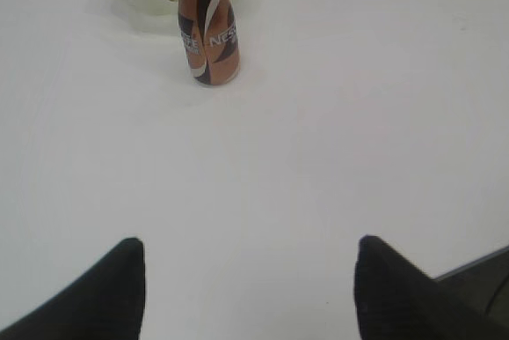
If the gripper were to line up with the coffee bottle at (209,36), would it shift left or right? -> Left.
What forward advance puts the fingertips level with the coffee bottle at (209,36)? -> 341 mm.
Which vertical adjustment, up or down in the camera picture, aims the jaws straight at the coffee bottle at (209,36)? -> Up.
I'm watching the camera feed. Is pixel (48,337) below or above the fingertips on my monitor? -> Below.
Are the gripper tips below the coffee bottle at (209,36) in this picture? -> Yes.
